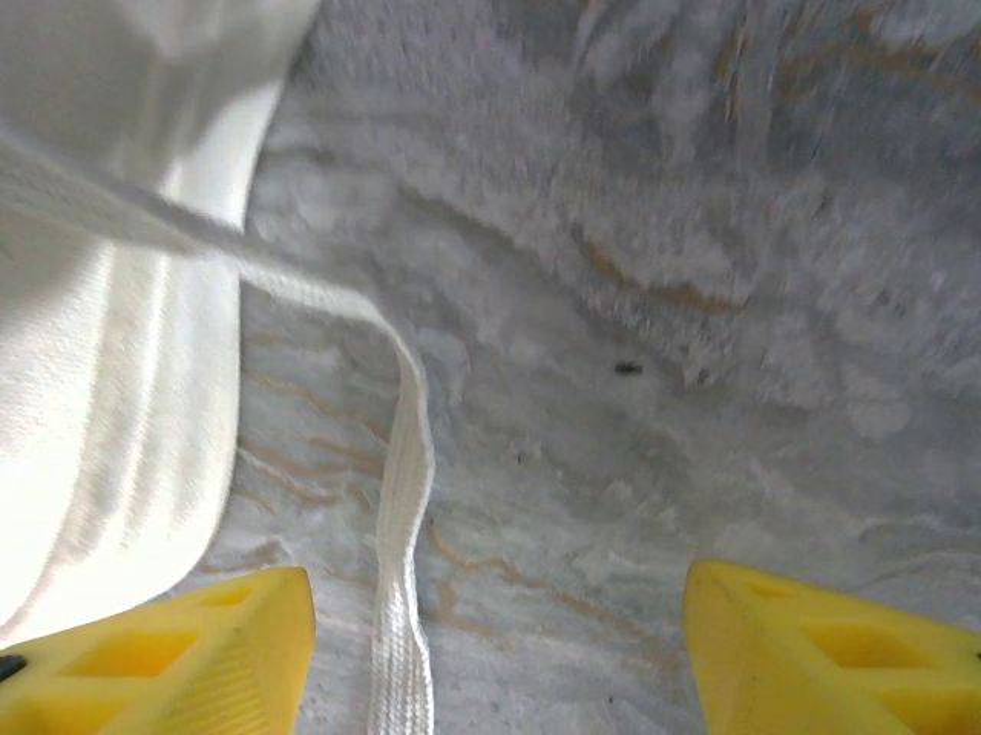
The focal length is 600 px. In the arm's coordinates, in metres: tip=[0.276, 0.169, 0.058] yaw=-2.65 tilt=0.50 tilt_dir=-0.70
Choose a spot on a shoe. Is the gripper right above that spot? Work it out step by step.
Shoe: pixel (108, 307)
Going straight down, the gripper lands at: (535, 527)
Offset right in the picture ≈ -0.074 m
Offset up in the picture ≈ 0.049 m
Picture right, in the arm's axes = (cos(yaw), sin(yaw)) = (cos(-2.65), sin(-2.65)) = (-0.882, -0.472)
Picture up, in the arm's axes = (-sin(yaw), cos(yaw)) = (0.472, -0.882)
Move = offset right × picture right + offset up × picture up = -0.074 × (-0.882, -0.472) + 0.049 × (0.472, -0.882) = (0.088, -0.008) m
Goal = tip + move = (0.276, 0.169) + (0.088, -0.008) = (0.364, 0.161) m
Length of the move = √(0.088² + (-0.008)²) = 0.088 m
Lined up (within 0.02 m)? 0.088 ≥ 0.02, so no
